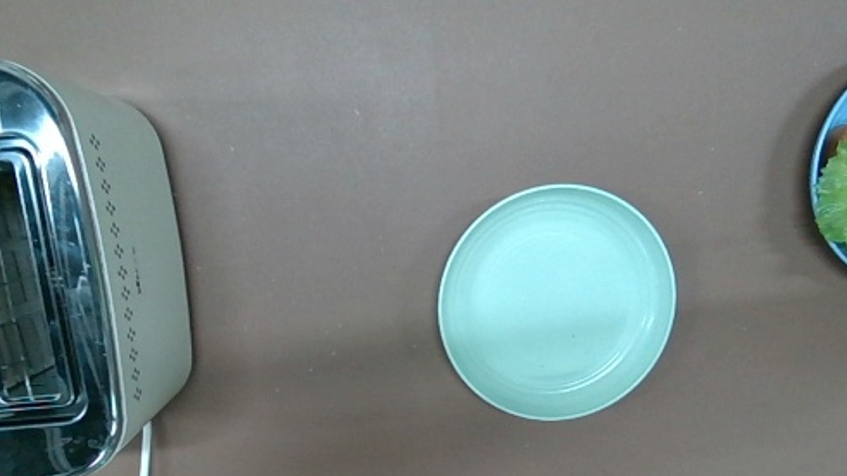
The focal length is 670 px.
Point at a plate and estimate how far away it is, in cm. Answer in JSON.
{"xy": [558, 280], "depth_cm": 56.7}
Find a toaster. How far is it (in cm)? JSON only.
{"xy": [40, 180], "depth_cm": 36.9}
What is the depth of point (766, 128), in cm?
55.2
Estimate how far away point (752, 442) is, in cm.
60.9
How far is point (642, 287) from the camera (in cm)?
56.6
